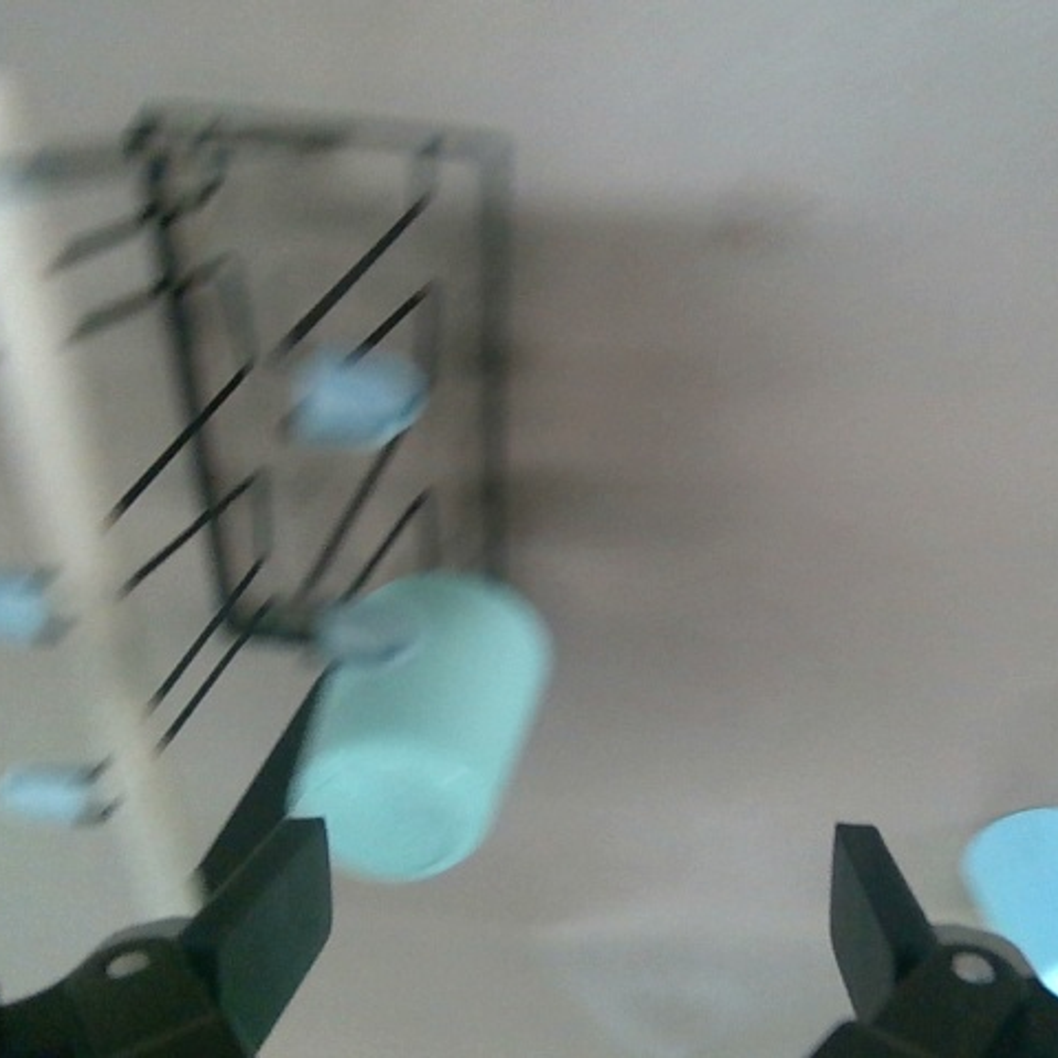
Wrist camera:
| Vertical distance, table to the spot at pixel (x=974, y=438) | 0 mm |
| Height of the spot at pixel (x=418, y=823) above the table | 158 mm |
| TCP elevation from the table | 219 mm |
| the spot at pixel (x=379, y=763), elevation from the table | 156 mm |
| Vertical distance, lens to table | 335 mm |
